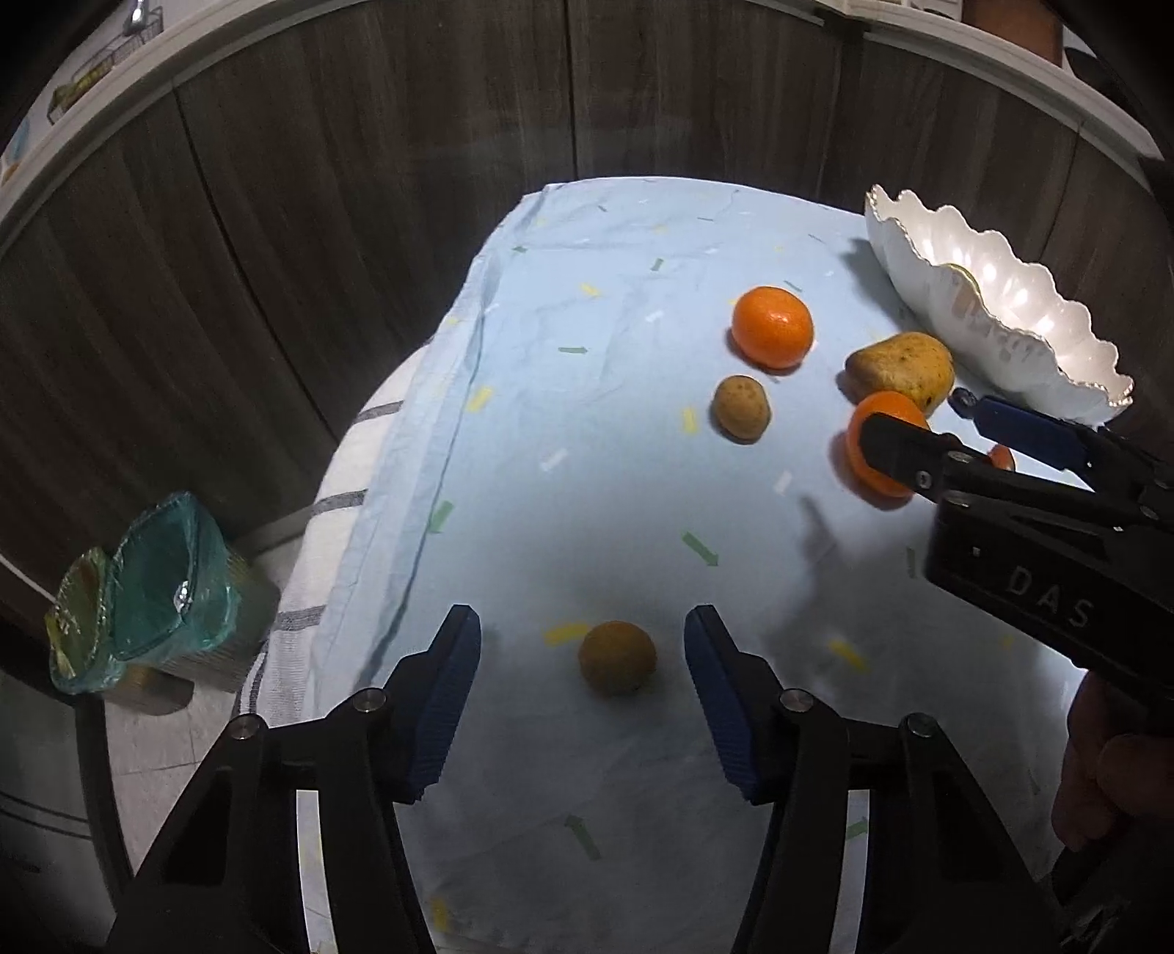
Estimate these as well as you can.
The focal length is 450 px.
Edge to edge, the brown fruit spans 23 mm.
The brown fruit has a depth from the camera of 122 mm.
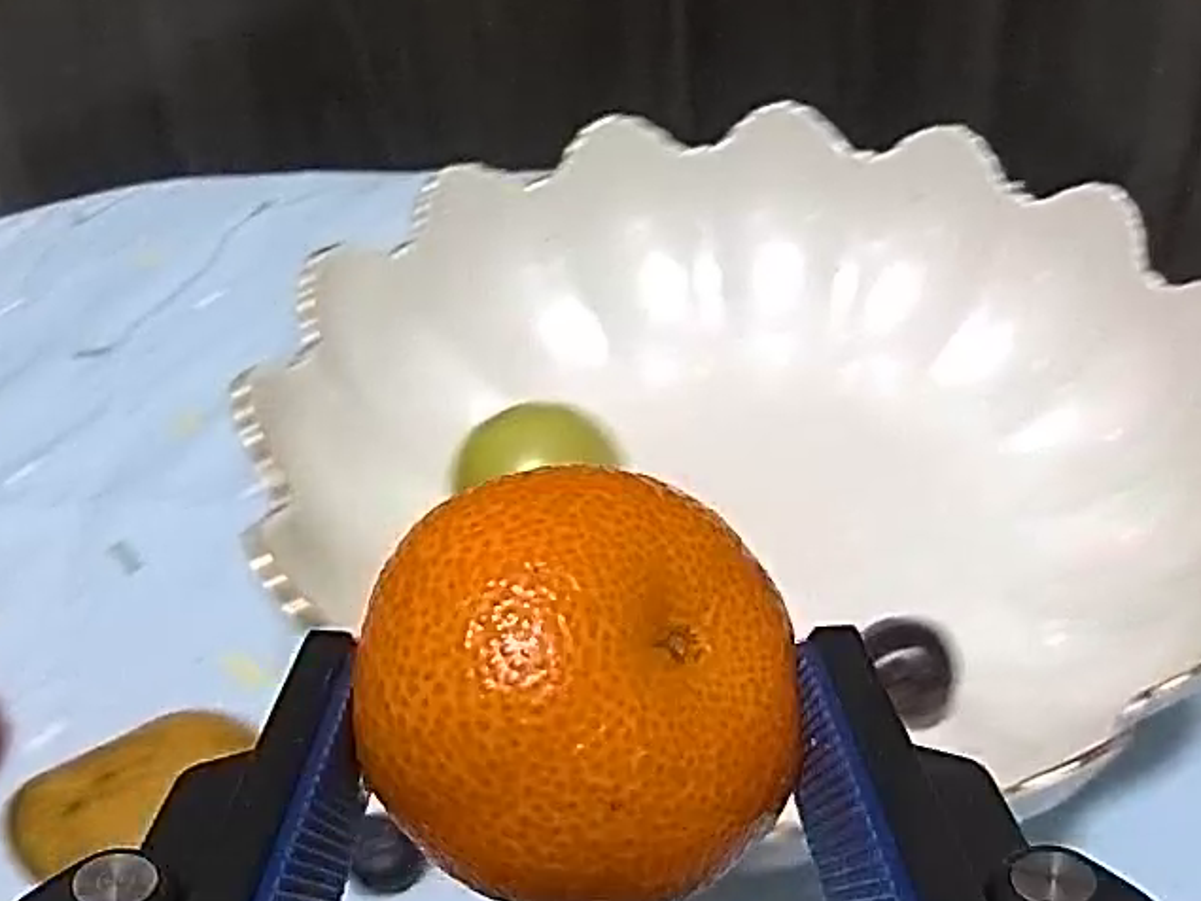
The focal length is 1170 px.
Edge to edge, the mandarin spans 45 mm.
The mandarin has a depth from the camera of 98 mm.
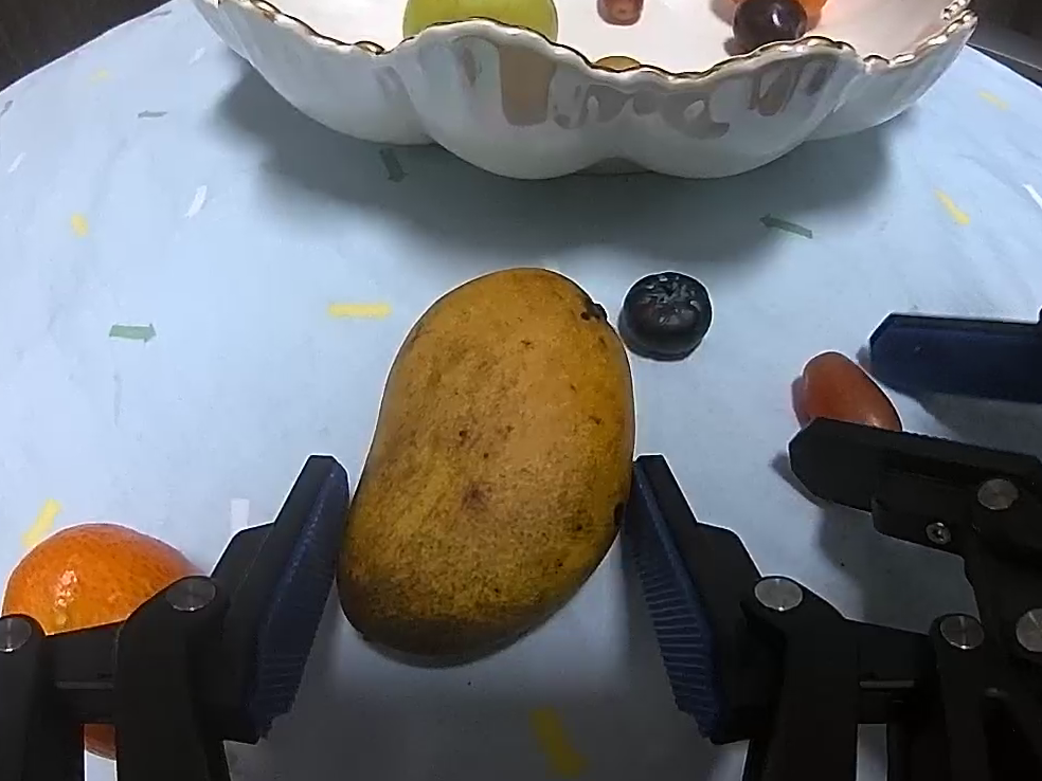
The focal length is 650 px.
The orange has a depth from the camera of 85 mm.
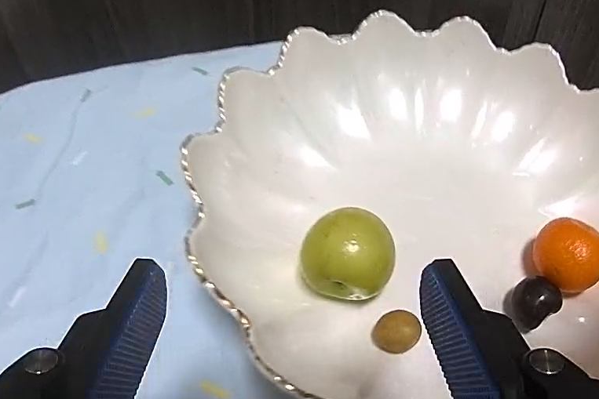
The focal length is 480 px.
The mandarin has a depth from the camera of 222 mm.
